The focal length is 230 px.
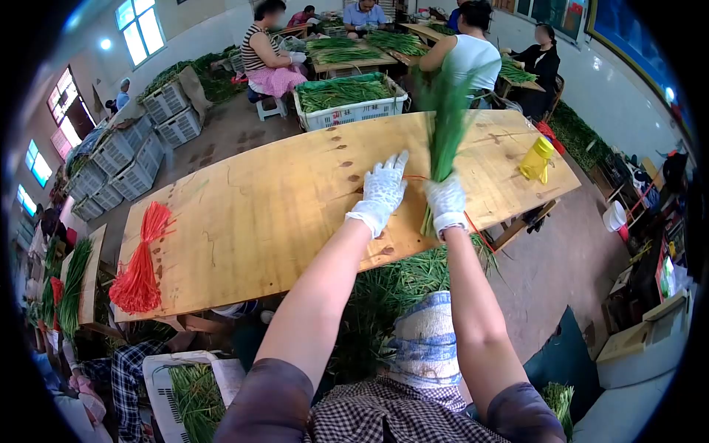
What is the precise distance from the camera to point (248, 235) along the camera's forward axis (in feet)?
1.541

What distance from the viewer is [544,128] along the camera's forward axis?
4.462ft

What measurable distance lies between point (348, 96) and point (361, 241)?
4.484ft

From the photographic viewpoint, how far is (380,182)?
43.8cm

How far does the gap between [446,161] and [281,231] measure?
1.228 feet

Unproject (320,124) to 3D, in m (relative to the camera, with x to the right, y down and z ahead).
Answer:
(-0.220, -0.612, 1.250)

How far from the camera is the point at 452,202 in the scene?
375mm

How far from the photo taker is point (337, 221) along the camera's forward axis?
482mm

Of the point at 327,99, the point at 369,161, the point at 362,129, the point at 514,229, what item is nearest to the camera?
the point at 369,161

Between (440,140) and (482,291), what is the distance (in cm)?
30.0

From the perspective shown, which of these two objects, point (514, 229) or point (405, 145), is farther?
point (514, 229)

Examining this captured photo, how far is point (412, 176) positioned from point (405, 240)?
0.180 m

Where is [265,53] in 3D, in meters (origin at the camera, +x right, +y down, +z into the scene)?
(-0.699, -1.311, 1.242)

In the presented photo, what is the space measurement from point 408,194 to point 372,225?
181 mm

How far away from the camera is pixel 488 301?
0.943 feet

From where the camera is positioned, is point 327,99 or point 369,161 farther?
point 327,99

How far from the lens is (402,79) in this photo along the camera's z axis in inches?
53.00

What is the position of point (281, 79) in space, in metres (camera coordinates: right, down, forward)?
(-0.594, -1.156, 1.436)

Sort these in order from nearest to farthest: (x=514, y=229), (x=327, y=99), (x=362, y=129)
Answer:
(x=362, y=129)
(x=514, y=229)
(x=327, y=99)

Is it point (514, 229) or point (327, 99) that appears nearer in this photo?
point (514, 229)

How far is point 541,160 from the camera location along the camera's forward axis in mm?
517

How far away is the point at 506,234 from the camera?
94.0 cm

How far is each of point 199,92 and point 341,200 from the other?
278.8cm
